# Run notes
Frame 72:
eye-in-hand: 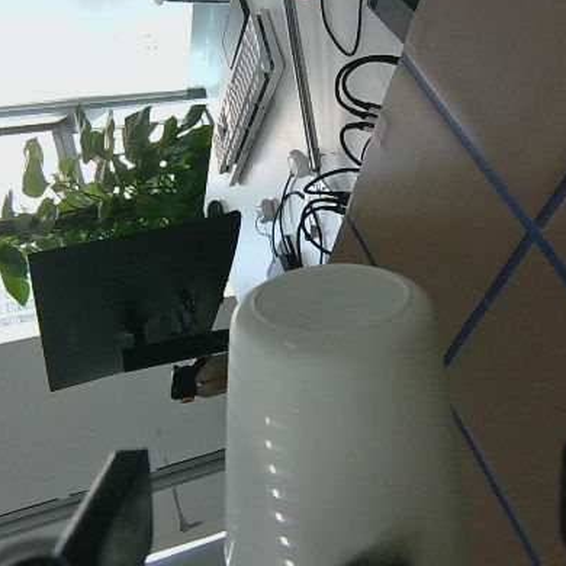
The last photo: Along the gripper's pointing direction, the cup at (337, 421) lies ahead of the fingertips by 0.03 m.
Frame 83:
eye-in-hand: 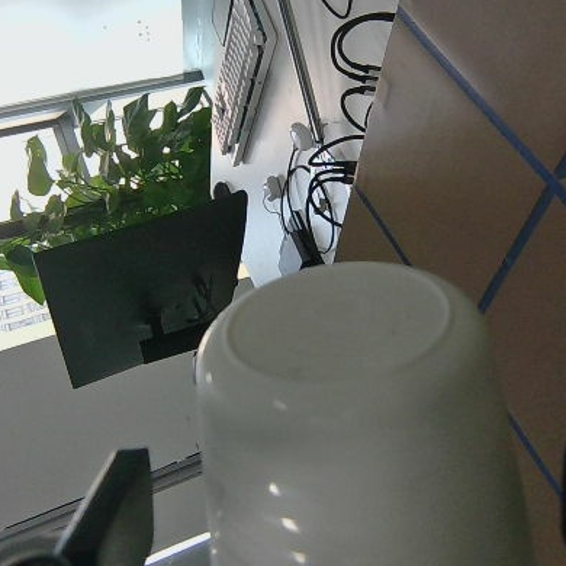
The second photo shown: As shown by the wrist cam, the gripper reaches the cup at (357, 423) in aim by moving up.
